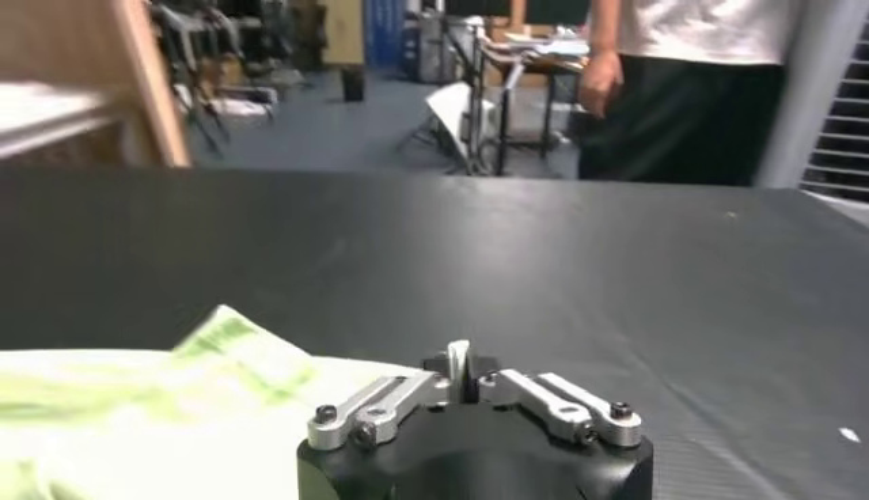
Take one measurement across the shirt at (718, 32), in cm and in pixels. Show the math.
Real span: about 31.8 cm
Opposite edges: (619, 32), (790, 32)
Span in pixels = 790 - 619 = 171 px
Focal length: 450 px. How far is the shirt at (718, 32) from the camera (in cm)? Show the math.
Depth = focal length * real span / span in pixels = 450 * 31.8 / 171 = 83.7 cm
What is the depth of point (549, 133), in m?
3.369
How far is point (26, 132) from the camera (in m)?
0.784
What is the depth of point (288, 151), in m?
3.341
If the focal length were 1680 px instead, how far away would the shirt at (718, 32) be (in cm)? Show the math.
Depth = focal length * real span / span in pixels = 1680 * 31.8 / 171 = 312.4 cm
